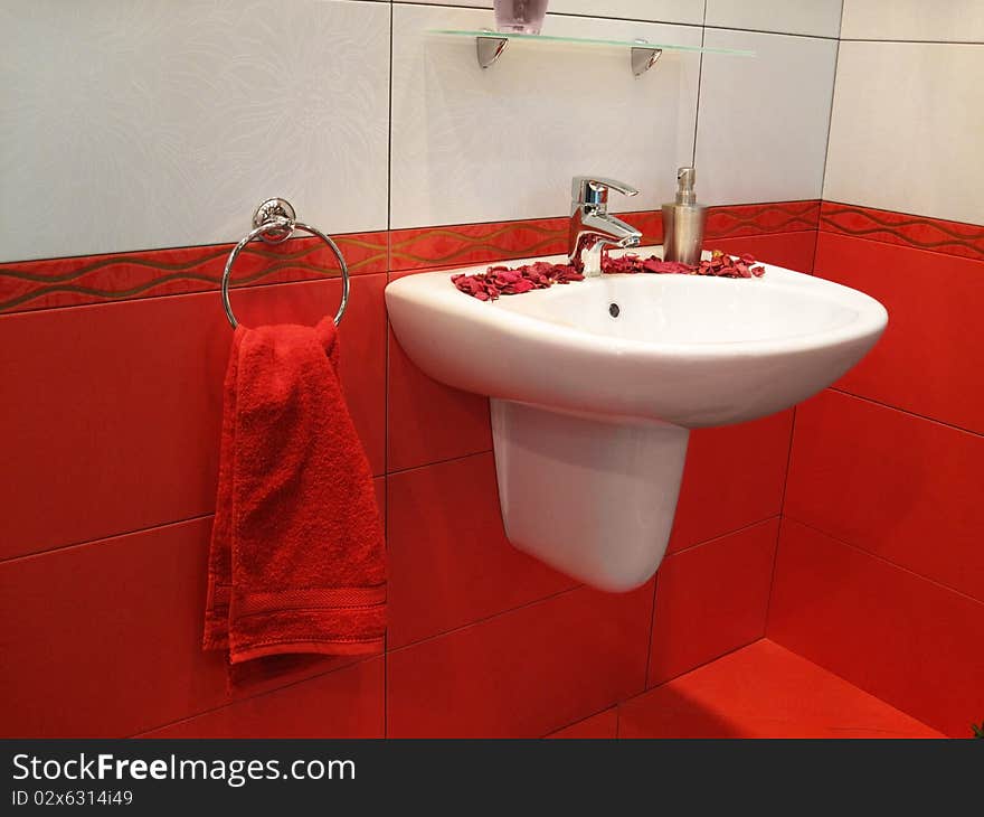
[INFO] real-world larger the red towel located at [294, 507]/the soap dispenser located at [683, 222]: the red towel
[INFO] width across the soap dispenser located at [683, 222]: 0.06 metres
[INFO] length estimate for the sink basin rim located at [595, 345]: 0.65 metres
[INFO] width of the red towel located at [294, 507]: 0.21 metres
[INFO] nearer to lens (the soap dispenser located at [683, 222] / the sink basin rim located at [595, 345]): the sink basin rim
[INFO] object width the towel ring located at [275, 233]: 0.14 metres
